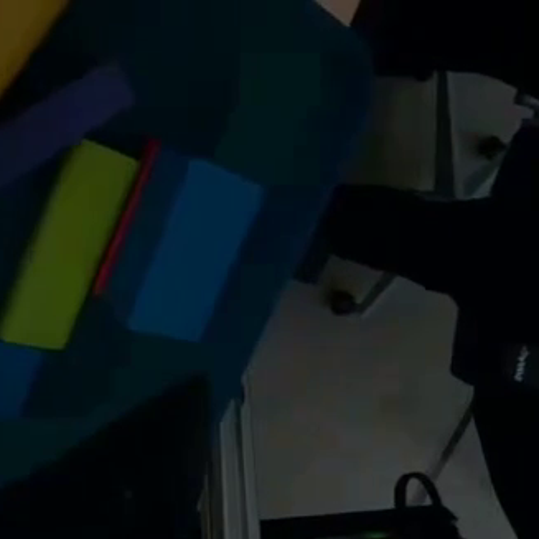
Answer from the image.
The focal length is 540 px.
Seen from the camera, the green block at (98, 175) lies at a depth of 17.1 cm.
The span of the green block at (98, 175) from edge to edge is 2.1 cm.
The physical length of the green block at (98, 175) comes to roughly 7.2 cm.
